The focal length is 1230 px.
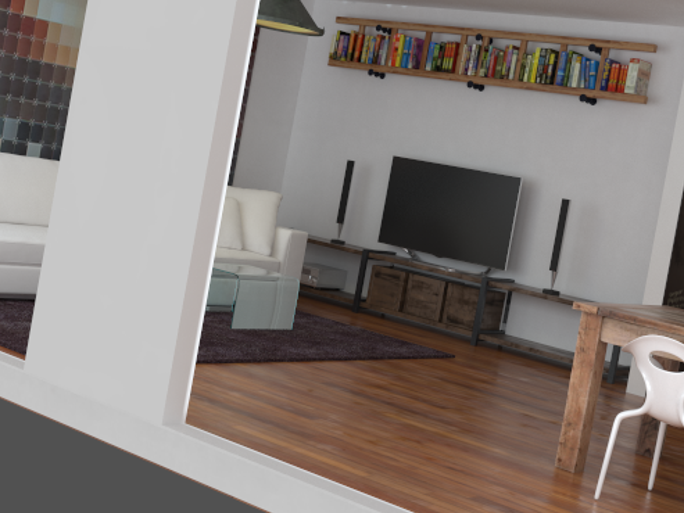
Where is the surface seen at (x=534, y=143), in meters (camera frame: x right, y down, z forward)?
(1.45, -0.85, 9.15)

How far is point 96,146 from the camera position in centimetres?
457

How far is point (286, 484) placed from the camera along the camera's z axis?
401 cm

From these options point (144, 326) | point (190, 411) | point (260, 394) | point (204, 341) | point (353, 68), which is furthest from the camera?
point (353, 68)

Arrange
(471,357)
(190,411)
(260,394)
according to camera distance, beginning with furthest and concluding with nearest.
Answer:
(471,357), (260,394), (190,411)

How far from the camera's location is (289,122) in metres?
10.7

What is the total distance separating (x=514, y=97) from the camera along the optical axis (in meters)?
9.29

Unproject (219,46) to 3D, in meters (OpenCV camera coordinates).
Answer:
(-0.41, -0.71, 4.19)

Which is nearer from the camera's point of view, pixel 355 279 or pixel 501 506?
pixel 501 506

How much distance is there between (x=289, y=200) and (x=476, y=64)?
2257mm

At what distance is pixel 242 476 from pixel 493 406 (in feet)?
8.97

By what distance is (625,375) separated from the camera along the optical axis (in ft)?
27.4

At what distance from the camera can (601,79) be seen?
28.4 feet

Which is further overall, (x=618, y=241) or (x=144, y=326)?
(x=618, y=241)

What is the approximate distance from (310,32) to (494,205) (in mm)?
2040

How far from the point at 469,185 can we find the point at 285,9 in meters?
2.27

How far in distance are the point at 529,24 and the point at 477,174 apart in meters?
1.21

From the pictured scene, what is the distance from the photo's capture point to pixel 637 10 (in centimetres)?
808

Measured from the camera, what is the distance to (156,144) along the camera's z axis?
4.36 meters

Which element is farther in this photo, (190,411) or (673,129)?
(673,129)

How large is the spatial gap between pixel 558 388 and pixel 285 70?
422 cm

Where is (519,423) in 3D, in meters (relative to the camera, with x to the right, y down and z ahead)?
(0.91, 0.85, 6.28)

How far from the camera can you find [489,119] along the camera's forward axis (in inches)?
371
